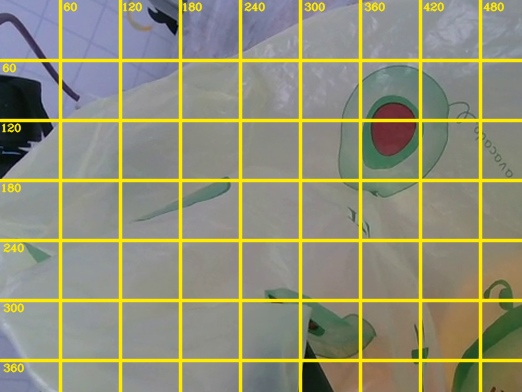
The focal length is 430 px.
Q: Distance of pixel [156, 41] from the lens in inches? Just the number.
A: 32.7
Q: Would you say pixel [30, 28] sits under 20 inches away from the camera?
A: no
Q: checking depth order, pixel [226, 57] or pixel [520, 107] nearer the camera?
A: pixel [520, 107]
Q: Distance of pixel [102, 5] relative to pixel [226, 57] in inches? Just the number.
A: 13.7
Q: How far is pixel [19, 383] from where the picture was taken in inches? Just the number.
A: 28.8
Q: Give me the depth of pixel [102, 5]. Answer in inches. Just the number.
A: 30.3
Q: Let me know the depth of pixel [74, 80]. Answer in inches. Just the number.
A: 29.6
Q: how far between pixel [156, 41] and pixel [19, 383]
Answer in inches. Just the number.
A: 25.9
